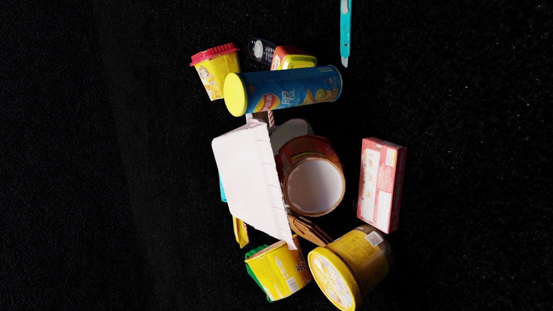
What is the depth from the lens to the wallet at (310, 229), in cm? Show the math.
Edge pixels: (287, 213), (332, 241)
Real size parallel to the image plane ~ 11.4 cm
Size in the image = sqrt((332 - 287)**2 + (241 - 213)**2) = 53 px
Focal length ~ 400 px
Distance from the camera = focal length * real size / size in the image = 400 * 11.4 / 53 = 86.0 cm
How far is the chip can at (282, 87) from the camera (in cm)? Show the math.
Edge pixels: (223, 96), (342, 86)
Real size parallel to the image plane ~ 21.0 cm
Size in the image = sqrt((342 - 223)**2 + (96 - 86)**2) = 119 px
Distance from the camera = focal length * real size / size in the image = 400 * 21.0 / 119 = 70.6 cm
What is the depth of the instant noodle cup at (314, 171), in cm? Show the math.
Edge pixels: (311, 134), (311, 217)
Real size parallel to the image plane ~ 15.0 cm
Size in the image = 217 - 134 = 83 px
Distance from the camera = focal length * real size / size in the image = 400 * 15.0 / 83 = 72.3 cm
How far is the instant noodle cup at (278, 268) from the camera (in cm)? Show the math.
Edge pixels: (249, 274), (303, 254)
Real size parallel to the image plane ~ 13.5 cm
Size in the image = sqrt((303 - 249)**2 + (274 - 254)**2) = 58 px
Distance from the camera = focal length * real size / size in the image = 400 * 13.5 / 58 = 93.1 cm
